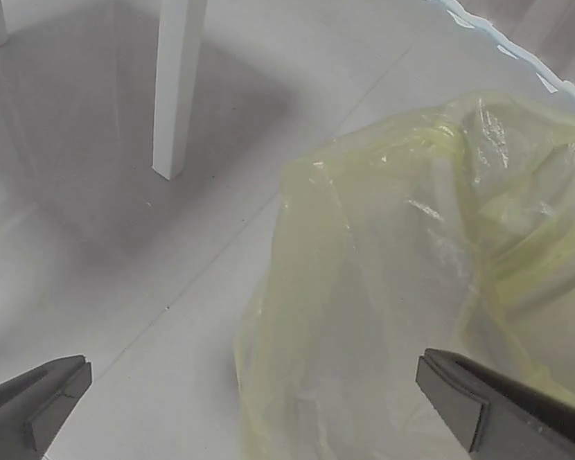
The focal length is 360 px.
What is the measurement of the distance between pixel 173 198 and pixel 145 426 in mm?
222

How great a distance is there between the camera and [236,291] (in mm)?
342

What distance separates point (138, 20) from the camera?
51.1 centimetres

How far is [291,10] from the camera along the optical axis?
0.678 metres

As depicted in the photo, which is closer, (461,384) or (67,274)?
(461,384)

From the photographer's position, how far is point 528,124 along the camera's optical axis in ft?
0.638

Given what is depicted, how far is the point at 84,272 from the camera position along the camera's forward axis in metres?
0.299

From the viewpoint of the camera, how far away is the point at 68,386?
0.265ft

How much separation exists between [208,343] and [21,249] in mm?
198

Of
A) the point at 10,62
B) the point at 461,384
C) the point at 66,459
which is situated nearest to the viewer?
the point at 461,384

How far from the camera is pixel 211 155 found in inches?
16.25

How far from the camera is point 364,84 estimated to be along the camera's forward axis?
60.2 cm

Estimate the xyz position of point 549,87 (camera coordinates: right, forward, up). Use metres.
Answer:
(0.894, 1.010, 0.444)

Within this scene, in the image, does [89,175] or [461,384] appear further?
[89,175]

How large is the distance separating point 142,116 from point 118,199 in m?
0.128

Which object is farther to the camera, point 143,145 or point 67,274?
point 143,145

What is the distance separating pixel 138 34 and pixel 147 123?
0.691 feet

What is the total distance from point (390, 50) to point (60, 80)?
649mm

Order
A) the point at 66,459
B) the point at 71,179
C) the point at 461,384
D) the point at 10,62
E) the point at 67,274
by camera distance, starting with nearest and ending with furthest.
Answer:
the point at 461,384 → the point at 66,459 → the point at 67,274 → the point at 71,179 → the point at 10,62

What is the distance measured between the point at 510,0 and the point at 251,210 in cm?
122.5

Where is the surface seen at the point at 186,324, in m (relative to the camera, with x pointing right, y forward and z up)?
(-0.088, 0.311, -0.086)

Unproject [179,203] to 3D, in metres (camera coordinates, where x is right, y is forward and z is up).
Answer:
(-0.113, 0.368, 0.027)

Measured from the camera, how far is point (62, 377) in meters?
0.080
